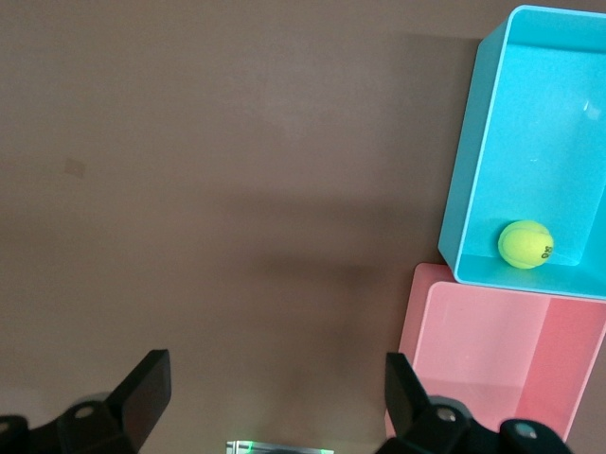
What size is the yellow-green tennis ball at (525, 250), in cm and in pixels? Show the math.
Actual size ~ 6.6 cm
Edges: (525, 220), (525, 268)
Apparent size = 268 - 220 = 48 px
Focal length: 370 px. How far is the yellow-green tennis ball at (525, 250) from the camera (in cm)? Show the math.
Depth = focal length * actual size / apparent size = 370 * 6.6 / 48 = 50.9 cm
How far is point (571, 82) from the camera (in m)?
0.490
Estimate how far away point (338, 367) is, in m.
0.614
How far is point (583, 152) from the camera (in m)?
0.513
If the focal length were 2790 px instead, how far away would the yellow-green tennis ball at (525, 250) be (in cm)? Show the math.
Depth = focal length * actual size / apparent size = 2790 * 6.6 / 48 = 383.6 cm
